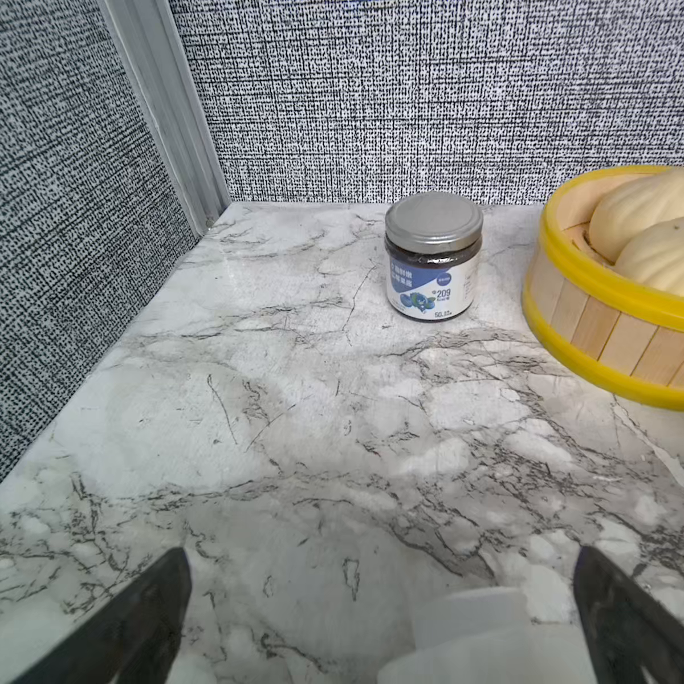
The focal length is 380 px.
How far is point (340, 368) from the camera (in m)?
0.250
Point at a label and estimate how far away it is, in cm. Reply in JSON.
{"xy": [426, 293], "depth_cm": 25.6}
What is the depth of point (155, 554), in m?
0.181
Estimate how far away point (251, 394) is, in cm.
24.1
